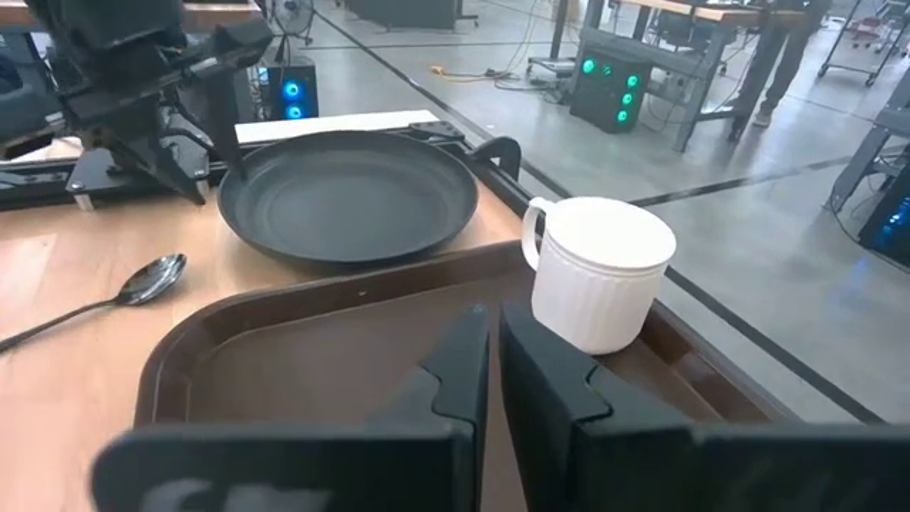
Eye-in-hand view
Should a rope on the white mug be pulled rightwards to centre it in the frame?
A: no
B: yes
=> A
If the image were rotated by two quarter turns, would the white mug sit on the right or left?
A: left
B: right
=> A
